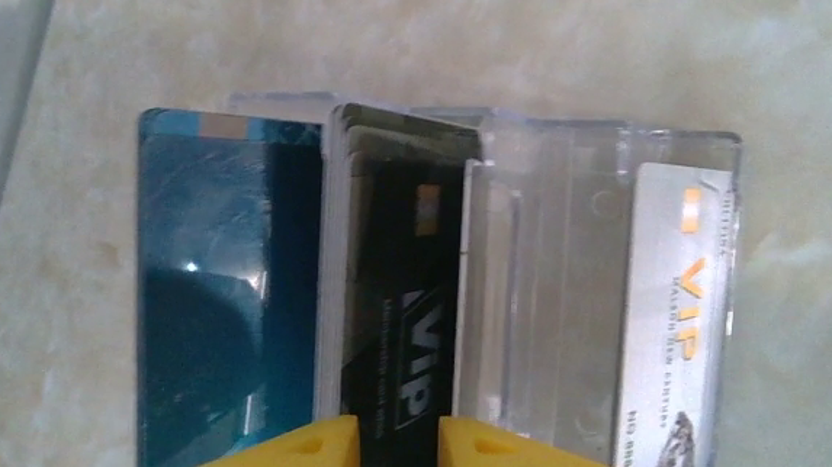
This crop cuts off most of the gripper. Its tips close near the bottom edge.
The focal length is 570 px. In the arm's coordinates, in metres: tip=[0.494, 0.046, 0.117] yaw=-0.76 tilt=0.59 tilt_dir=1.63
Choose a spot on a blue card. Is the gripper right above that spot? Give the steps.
Blue card: at (230, 296)
Spot straight below the gripper: (466, 385)
Offset right in the picture ≈ -0.031 m
Offset up in the picture ≈ 0.023 m
Picture right, in the arm's axes = (cos(yaw), sin(yaw)) = (cos(-0.76), sin(-0.76)) = (0.725, -0.689)
Picture up, in the arm's axes = (-sin(yaw), cos(yaw)) = (0.689, 0.725)
Move = offset right × picture right + offset up × picture up = -0.031 × (0.725, -0.689) + 0.023 × (0.689, 0.725) = (-0.007, 0.038) m
New position = tip + move = (0.494, 0.046) + (-0.007, 0.038) = (0.487, 0.084) m
Distance to move = √((-0.007)² + 0.038²) = 0.039 m
Lined up (within 0.02 m)? 0.039 ≥ 0.02, so no
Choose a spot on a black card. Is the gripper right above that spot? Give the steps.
Black card: at (397, 311)
Spot straight below the gripper: (466, 385)
Offset right in the picture ≈ -0.008 m
Offset up in the picture ≈ 0.019 m
Picture right, in the arm's axes = (cos(yaw), sin(yaw)) = (cos(-0.76), sin(-0.76)) = (0.725, -0.689)
Picture up, in the arm's axes = (-sin(yaw), cos(yaw)) = (0.689, 0.725)
Move = offset right × picture right + offset up × picture up = -0.008 × (0.725, -0.689) + 0.019 × (0.689, 0.725) = (0.007, 0.019) m
New position = tip + move = (0.494, 0.046) + (0.007, 0.019) = (0.501, 0.065) m
Distance to move = √(0.007² + 0.019²) = 0.02025 m
Lined up (within 0.02 m)? 0.02025 ≥ 0.02, so no
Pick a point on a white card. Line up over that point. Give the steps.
White card: at (675, 311)
Spot straight below the gripper: (466, 385)
Offset right in the picture ≈ 0.041 m
Offset up in the picture ≈ 0.014 m
Picture right, in the arm's axes = (cos(yaw), sin(yaw)) = (cos(-0.76), sin(-0.76)) = (0.725, -0.689)
Picture up, in the arm's axes = (-sin(yaw), cos(yaw)) = (0.689, 0.725)
Move = offset right × picture right + offset up × picture up = 0.041 × (0.725, -0.689) + 0.014 × (0.689, 0.725) = (0.039, -0.018) m
New position = tip + move = (0.494, 0.046) + (0.039, -0.018) = (0.533, 0.028) m
Distance to move = √(0.039² + (-0.018)²) = 0.043 m
Already lined up (within 0.02 m)? 0.043 ≥ 0.02, so no
